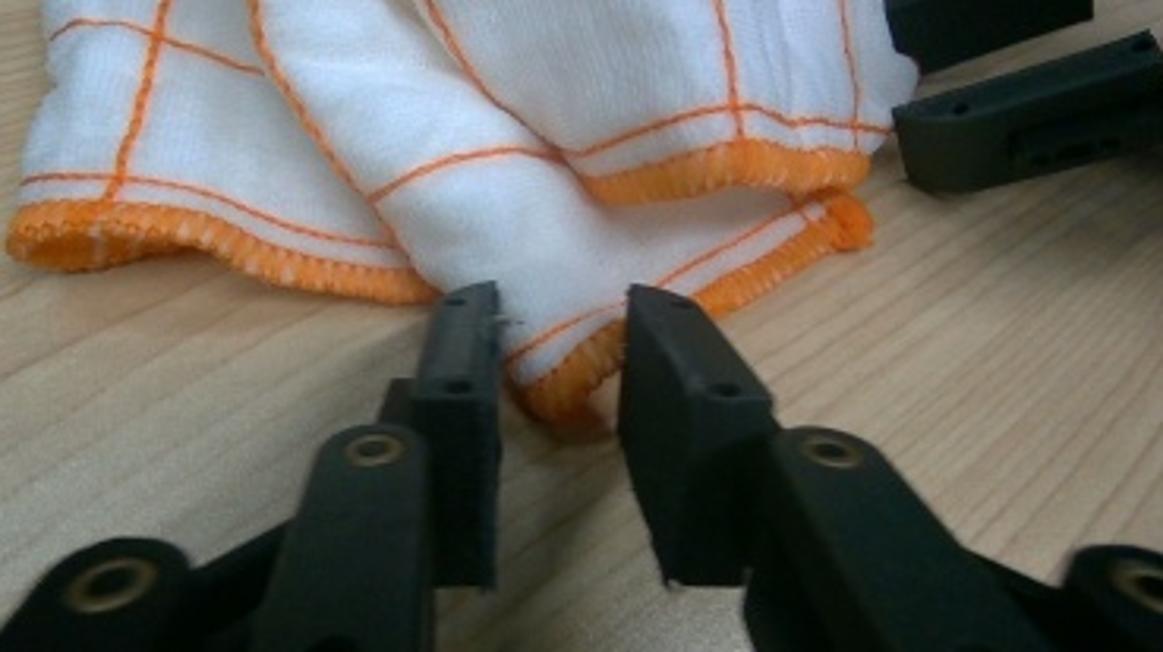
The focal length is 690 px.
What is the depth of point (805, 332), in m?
0.128
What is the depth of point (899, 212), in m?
0.148
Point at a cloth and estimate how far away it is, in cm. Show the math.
Position in the image: (493, 86)
Edges: (20, 187), (855, 187)
Span in pixels = 855 - 20 = 835 px
True span ~ 14.5 cm
Distance from the camera = focal length * true span / span in pixels = 690 * 14.5 / 835 = 12.0 cm
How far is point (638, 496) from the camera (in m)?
0.087
